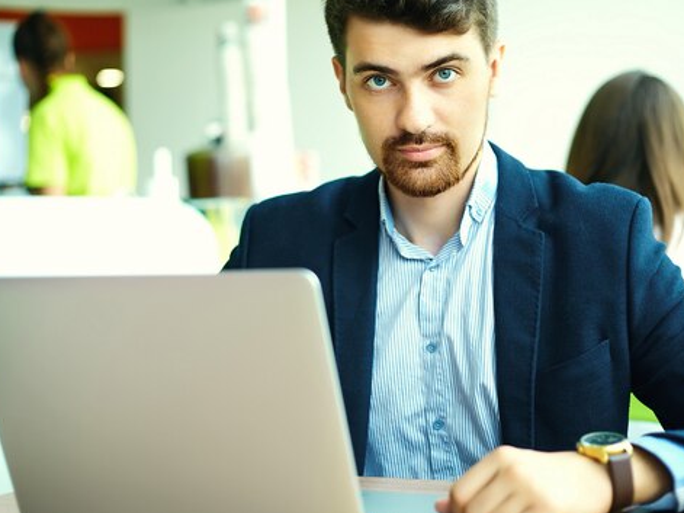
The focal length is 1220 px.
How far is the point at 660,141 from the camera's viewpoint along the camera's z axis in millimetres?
2547

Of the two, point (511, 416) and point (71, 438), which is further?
point (511, 416)

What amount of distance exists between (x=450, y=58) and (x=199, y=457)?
0.69 meters

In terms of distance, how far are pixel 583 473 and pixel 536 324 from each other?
1.35 feet

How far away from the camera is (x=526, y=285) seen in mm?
1467

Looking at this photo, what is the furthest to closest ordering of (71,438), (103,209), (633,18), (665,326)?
(633,18), (103,209), (665,326), (71,438)

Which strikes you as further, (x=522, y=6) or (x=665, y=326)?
(x=522, y=6)

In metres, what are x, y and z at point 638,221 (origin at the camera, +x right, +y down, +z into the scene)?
(0.36, -0.04, 1.47)

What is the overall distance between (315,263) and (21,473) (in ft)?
1.98

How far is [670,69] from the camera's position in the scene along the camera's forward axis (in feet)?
21.9

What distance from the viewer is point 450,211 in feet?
5.13

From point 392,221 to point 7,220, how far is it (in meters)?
0.86

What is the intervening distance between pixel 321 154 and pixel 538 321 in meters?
6.70

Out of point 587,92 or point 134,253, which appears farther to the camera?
point 587,92

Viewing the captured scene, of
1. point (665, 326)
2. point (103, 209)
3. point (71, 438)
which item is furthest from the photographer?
point (103, 209)

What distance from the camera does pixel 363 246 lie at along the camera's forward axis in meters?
1.59

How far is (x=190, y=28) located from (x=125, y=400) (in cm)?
779

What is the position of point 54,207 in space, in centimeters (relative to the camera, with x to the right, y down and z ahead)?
(-52, -9, 223)

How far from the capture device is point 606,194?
1.50 metres

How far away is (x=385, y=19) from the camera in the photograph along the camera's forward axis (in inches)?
58.4

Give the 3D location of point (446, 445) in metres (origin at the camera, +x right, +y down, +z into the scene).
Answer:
(0.13, 0.23, 1.49)

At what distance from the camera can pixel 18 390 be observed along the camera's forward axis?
105 cm

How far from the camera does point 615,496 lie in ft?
3.44
